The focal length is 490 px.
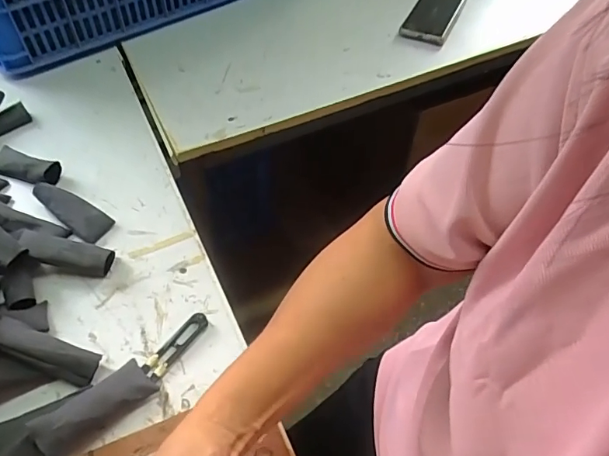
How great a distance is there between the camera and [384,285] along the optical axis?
0.361 m

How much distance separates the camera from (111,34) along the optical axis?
2.555ft

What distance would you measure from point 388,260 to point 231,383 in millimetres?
140

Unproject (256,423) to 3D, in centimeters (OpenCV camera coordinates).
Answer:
(-3.0, 12.0, 30.1)

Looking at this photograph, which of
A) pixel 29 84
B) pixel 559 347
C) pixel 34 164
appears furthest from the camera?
pixel 29 84

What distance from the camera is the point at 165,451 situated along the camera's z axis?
267mm

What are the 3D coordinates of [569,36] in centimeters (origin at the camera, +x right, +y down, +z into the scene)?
(12.1, -8.8, 23.4)

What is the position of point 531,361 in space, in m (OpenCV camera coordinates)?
(0.118, 0.070, 0.267)

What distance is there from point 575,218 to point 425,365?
0.807 ft

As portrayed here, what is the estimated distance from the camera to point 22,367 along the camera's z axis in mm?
429

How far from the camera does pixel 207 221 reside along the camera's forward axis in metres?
0.996

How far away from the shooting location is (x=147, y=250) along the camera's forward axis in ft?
1.802

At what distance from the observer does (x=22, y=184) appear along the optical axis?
0.606m

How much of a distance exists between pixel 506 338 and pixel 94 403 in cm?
33.5

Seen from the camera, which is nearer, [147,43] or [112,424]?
[112,424]

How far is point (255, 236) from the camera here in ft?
3.505

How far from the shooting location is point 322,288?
341 mm

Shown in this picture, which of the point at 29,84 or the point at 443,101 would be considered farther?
the point at 443,101

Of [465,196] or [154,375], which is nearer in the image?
[465,196]

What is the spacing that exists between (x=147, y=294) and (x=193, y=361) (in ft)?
0.319

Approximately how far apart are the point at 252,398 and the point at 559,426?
0.165 meters

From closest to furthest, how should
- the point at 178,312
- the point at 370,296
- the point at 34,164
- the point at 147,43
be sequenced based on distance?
the point at 370,296
the point at 178,312
the point at 34,164
the point at 147,43

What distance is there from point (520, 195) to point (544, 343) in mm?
77
